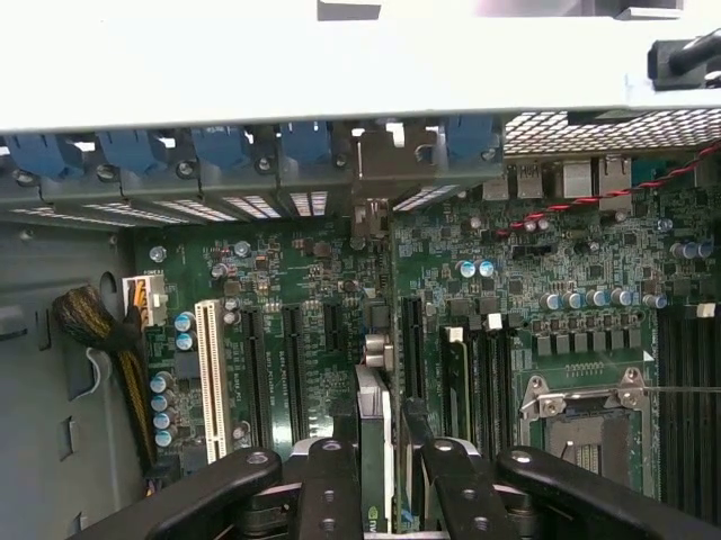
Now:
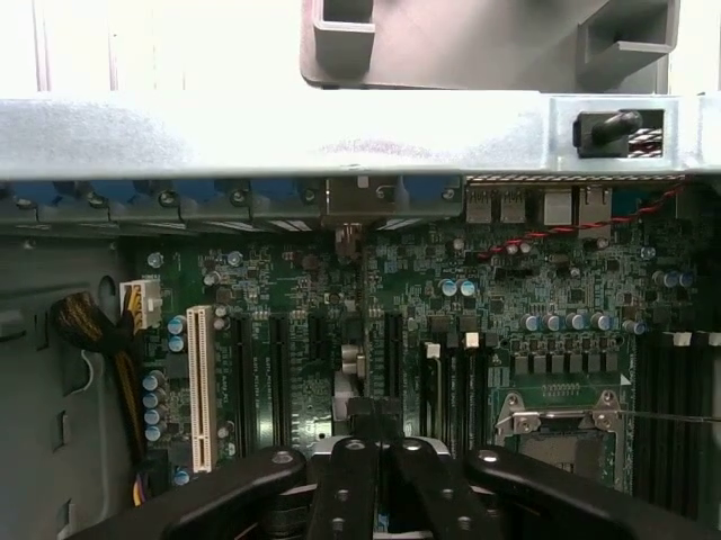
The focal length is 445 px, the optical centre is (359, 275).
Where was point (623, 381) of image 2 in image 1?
[646, 358]
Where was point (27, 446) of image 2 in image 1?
[34, 455]
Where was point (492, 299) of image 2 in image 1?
[511, 280]
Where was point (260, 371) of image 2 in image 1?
[274, 367]
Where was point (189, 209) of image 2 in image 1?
[210, 180]
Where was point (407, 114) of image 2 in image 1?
[469, 45]
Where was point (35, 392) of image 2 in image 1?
[39, 395]
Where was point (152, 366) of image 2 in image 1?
[159, 367]
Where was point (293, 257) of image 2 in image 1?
[303, 244]
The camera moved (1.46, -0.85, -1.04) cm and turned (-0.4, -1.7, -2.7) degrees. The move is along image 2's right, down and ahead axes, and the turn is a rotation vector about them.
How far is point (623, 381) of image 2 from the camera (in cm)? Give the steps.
Match in image 1: (646, 358)
Lens distortion: small
Corrected for the turn = (646, 358) rotated by (0.4, 1.7, 2.7) degrees = (660, 370)
Shift in x = 660 - 623 = 37 px
Pixels from centre = 660 - 359 = 301 px
Depth = (focal length × move right - pixels from centre × move ahead) / shift = (445 × 1.46 - 301 × (-1.04)) / 37 = (649.7 - (-313.04)) / 37 = 962.74 / 37 = 26.0 cm
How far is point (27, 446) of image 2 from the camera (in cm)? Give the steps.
Match in image 1: (34, 455)
Lens distortion: small
Corrected for the turn = (34, 455) rotated by (0.4, 1.7, 2.7) degrees = (47, 433)
Shift in x = 47 - 27 = 20 px
Pixels from centre = 47 - 359 = -312 px
Depth = (focal length × move right - pixels from centre × move ahead) / shift = (445 × 1.46 - (-312) × (-1.04)) / 20 = (649.7 - 324.48) / 20 = 325.22 / 20 = 16.3 cm
